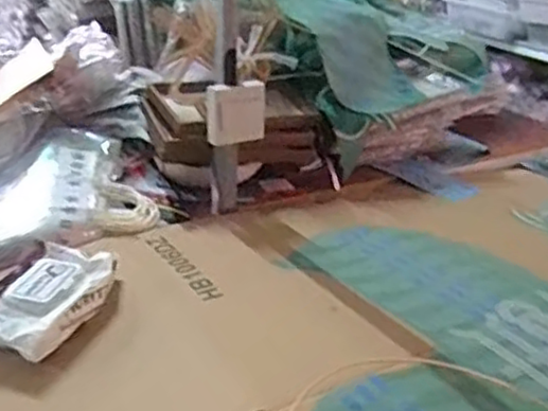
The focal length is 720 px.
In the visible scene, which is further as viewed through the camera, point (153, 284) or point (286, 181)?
point (286, 181)

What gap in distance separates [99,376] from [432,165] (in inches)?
34.42

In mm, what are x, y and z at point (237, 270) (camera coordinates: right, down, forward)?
(-51, 93, 1026)

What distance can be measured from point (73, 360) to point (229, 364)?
0.587 feet

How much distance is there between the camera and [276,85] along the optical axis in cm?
134.7

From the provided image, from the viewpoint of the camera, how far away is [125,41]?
152.8cm

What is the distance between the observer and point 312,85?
4.440 ft

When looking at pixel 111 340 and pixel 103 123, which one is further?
pixel 103 123

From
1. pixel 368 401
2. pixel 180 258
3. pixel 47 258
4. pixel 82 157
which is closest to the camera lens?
pixel 368 401

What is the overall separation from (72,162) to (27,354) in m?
0.462

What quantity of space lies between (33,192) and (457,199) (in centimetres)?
73.7

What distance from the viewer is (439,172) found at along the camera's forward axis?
1.428 metres

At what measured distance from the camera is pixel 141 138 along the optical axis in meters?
1.259

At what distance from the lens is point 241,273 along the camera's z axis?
3.334 ft

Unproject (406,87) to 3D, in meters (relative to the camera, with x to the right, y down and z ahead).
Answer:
(0.291, -0.259, 1.571)

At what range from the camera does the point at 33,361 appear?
812mm

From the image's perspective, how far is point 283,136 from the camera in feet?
4.178

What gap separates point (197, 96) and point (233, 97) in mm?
119

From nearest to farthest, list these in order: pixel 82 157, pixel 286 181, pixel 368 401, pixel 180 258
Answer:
pixel 368 401, pixel 180 258, pixel 82 157, pixel 286 181

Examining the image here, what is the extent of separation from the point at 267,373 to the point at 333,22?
3.272ft

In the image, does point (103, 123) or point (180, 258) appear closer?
point (180, 258)

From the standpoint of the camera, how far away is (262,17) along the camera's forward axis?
1.270 meters

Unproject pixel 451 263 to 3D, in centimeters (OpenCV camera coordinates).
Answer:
(26.4, 8.6, 106.8)
